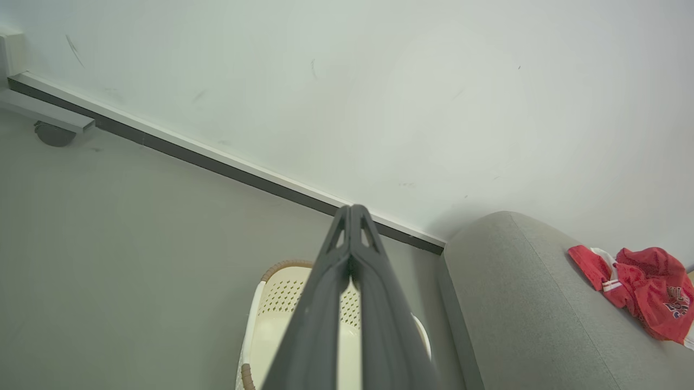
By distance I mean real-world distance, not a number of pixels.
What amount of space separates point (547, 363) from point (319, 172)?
611 mm

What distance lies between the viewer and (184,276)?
0.48 m

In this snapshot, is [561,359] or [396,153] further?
[396,153]

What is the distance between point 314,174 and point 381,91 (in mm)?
263

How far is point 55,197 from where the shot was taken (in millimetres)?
449

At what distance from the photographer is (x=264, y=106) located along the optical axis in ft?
1.90

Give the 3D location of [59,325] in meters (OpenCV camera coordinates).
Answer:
(-0.404, 0.167, 0.345)

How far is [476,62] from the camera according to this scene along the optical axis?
543 millimetres

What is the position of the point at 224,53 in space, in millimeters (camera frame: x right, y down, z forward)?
(-240, -300, 509)

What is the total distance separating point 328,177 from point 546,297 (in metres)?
0.55

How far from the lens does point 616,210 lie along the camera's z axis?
2.722 ft

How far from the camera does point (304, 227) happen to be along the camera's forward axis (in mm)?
720

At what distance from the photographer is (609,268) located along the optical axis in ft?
1.71

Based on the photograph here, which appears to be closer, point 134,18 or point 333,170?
point 134,18

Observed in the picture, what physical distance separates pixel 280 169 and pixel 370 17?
0.40m

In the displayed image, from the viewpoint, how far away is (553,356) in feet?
1.44

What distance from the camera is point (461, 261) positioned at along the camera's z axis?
0.69m

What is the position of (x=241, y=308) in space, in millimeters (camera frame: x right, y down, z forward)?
(-200, 192, 495)

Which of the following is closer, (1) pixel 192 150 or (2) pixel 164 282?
(2) pixel 164 282

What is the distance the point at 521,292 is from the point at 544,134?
1.328 feet

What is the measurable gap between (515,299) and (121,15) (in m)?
0.93
